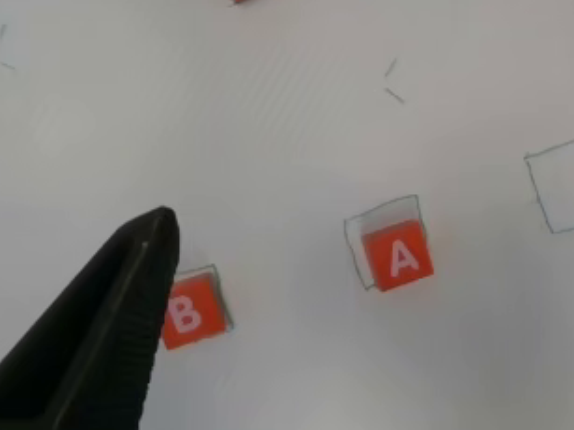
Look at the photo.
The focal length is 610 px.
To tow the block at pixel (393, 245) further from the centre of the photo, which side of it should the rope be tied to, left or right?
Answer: right
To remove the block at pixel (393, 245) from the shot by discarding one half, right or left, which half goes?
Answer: right
